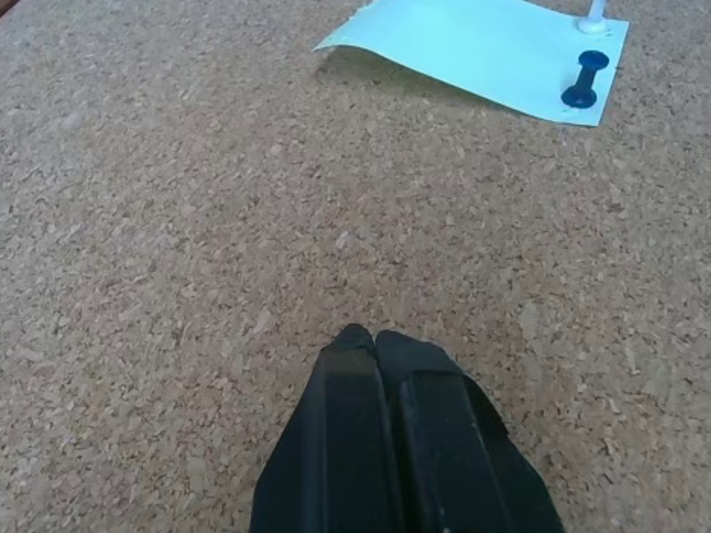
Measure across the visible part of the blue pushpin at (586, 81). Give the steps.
Real size ≈ 1.3 cm
Edges: (575, 106), (599, 53)
Size in the image = sqrt((599 - 575)^2 + (106 - 53)^2) = 58 px
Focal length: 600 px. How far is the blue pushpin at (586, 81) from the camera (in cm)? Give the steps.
Distance from the camera = focal length * real size / size in the image = 600 * 1.3 / 58 = 13.4 cm
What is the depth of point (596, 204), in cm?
12.5
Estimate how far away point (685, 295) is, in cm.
10.9
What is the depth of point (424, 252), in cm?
12.2
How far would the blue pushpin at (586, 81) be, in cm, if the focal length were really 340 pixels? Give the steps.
Distance from the camera = focal length * real size / size in the image = 340 * 1.3 / 58 = 7.6 cm
